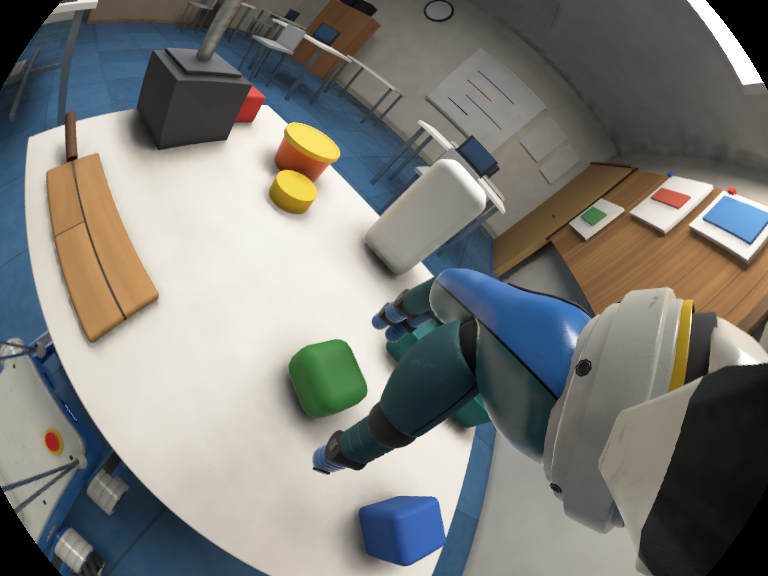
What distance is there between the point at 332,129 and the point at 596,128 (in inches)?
179.00

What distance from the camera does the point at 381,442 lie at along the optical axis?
90 mm

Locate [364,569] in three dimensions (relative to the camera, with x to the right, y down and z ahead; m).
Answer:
(-0.017, 0.248, 0.132)

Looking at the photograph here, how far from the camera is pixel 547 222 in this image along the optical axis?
3.046 meters

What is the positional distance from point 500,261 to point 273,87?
3.679 m

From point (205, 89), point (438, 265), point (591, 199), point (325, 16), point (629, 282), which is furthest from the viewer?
point (325, 16)

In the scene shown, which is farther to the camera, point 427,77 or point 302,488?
point 427,77

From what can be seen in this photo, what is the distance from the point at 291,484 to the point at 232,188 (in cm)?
32.5

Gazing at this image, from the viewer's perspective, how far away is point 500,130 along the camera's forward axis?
369.5 centimetres

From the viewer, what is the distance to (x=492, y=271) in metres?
3.302

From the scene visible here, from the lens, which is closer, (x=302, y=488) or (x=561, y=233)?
(x=302, y=488)

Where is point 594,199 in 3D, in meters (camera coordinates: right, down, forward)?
(2.576, -1.083, 2.324)

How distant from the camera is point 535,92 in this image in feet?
10.263

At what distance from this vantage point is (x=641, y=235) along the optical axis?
4.092ft

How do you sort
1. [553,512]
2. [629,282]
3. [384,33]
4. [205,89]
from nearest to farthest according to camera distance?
[205,89], [553,512], [629,282], [384,33]

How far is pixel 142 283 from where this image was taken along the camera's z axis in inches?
5.70

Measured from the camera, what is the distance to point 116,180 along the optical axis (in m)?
0.156

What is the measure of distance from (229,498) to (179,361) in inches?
4.29

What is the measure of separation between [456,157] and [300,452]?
6.757 feet

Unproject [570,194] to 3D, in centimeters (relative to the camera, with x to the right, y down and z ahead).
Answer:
(281.9, -141.3, 305.4)

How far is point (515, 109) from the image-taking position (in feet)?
11.136

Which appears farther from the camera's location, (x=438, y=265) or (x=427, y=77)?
(x=427, y=77)

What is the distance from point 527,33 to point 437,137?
368.7cm
